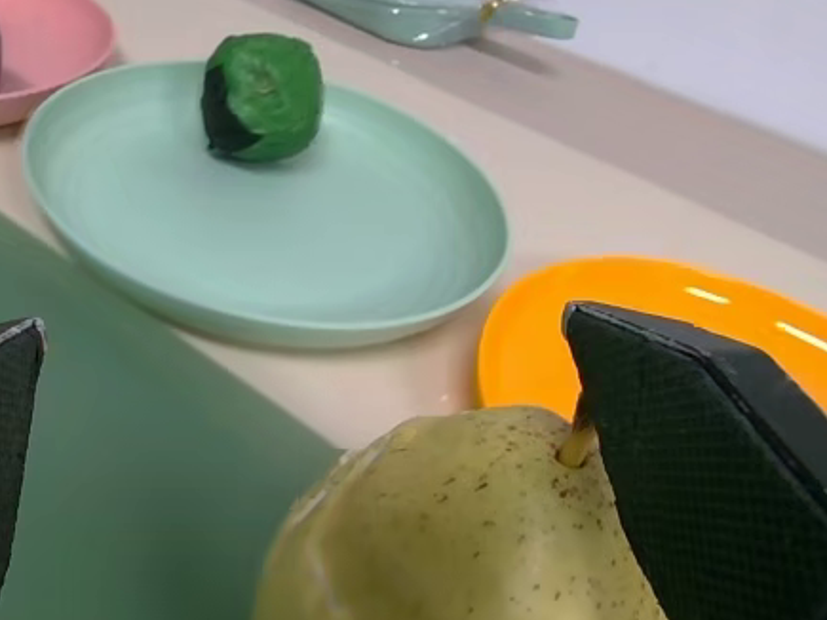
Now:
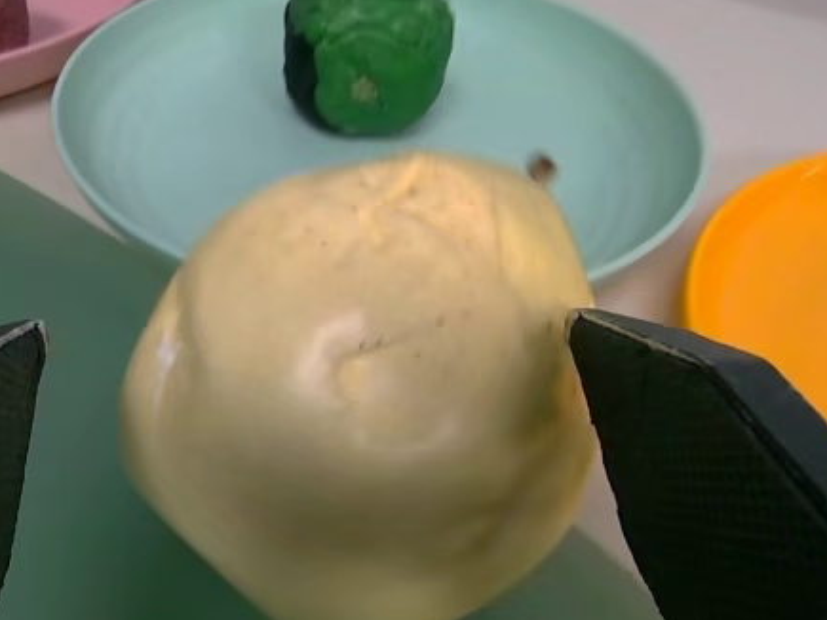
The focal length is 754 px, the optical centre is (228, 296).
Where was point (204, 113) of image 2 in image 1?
[139, 168]
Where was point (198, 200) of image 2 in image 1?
[130, 234]
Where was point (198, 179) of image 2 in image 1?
[131, 219]
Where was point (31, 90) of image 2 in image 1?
out of view
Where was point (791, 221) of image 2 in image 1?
[560, 301]
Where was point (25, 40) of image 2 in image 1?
out of view
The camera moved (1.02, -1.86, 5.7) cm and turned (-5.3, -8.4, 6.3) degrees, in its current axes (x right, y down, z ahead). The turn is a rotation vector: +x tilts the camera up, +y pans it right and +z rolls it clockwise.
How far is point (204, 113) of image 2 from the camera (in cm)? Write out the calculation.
Same point in image 1: (139, 168)
Lens distortion: small
With the camera's turn undone = (139, 168) rotated by (5.3, 8.4, -6.3) degrees = (232, 101)
Disparity in x = 232 - 204 = 28 px
Pixels from centre = 232 - 228 = 4 px
Depth = (focal length * move right - pixels from centre * move ahead) / disparity = (754 * 1.02 - 4 * 5.7) / 28 = (769.08 - 22.8) / 28 = 746.28 / 28 = 26.7 cm
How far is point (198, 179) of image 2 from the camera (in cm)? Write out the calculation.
Same point in image 1: (131, 219)
Lens distortion: small
With the camera's turn undone = (131, 219) rotated by (5.3, 8.4, -6.3) degrees = (230, 154)
Disparity in x = 230 - 198 = 32 px
Pixels from centre = 230 - 228 = 2 px
Depth = (focal length * move right - pixels from centre * move ahead) / disparity = (754 * 1.02 - 2 * 5.7) / 32 = (769.08 - 11.4) / 32 = 757.68 / 32 = 23.7 cm
